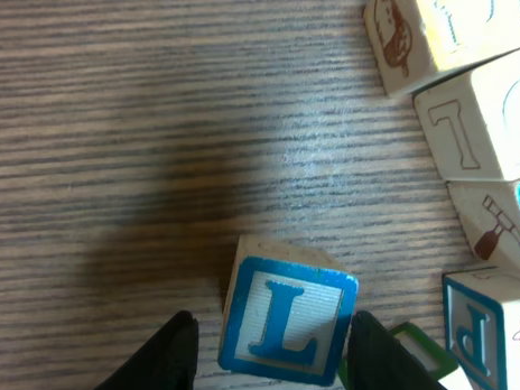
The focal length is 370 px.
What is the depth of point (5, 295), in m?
0.113
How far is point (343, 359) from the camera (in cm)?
11.4
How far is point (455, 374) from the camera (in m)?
0.106
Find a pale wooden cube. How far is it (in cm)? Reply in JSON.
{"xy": [511, 117], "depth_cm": 8.8}
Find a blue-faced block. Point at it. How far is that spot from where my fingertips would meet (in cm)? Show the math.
Where the fingertips would meet: pixel (264, 331), depth ≈ 9.5 cm
Blue-faced block: pixel (293, 296), depth ≈ 8.7 cm
Ahead = object depth - fingertip depth = 8.7 - 9.5 = -0.8 cm
Right of the fingertips ≈ 0.7 cm
Down from the fingertips ≈ -1.1 cm
Straight-line distance = √(ahead² + right² + down²) = √((-0.8)² + 0.7² + (-1.1)²) = 1.5 cm
